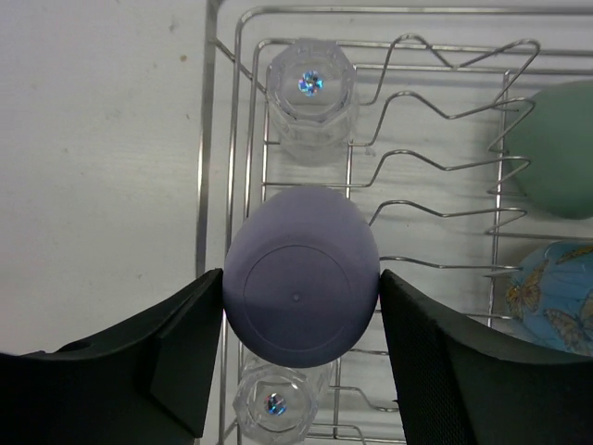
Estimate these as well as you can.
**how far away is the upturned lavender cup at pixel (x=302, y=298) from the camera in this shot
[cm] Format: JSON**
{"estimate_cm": 12.6}

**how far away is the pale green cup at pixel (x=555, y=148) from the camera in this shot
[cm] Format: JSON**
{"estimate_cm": 22.1}

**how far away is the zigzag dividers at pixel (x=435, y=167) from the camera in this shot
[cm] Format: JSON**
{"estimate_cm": 28.7}

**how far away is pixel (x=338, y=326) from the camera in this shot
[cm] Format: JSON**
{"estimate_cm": 12.7}

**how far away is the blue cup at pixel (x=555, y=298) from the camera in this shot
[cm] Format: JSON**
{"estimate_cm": 21.3}

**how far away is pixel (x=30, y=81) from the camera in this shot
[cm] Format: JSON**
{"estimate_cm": 29.9}

